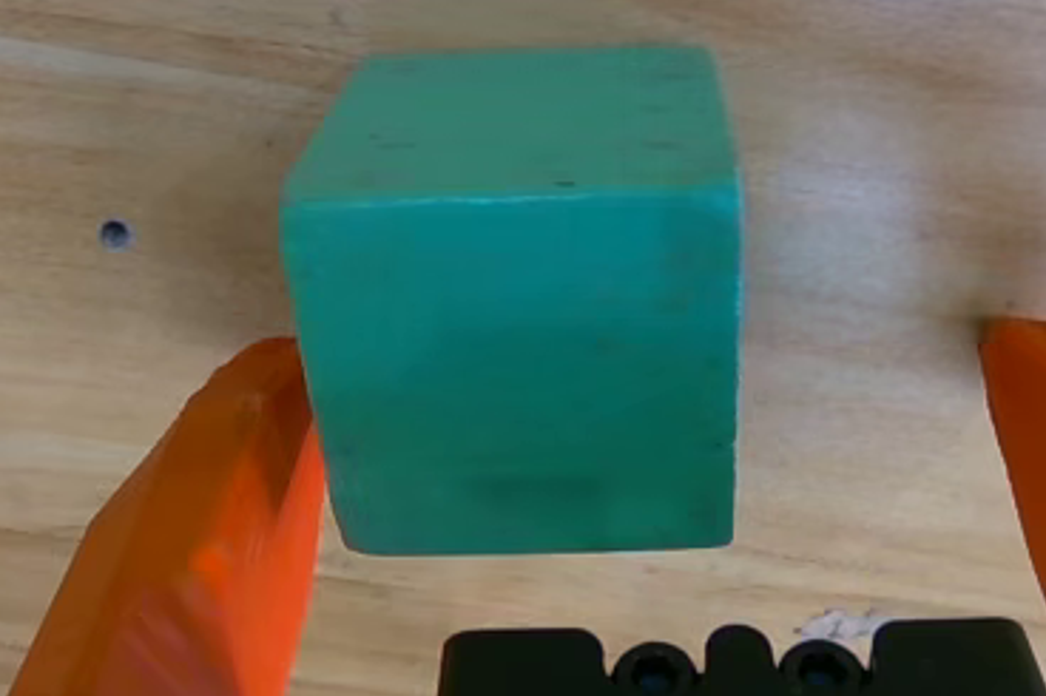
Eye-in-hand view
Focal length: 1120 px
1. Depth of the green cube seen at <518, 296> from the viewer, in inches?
Around 3.9 inches
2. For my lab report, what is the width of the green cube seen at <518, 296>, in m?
Around 0.039 metres
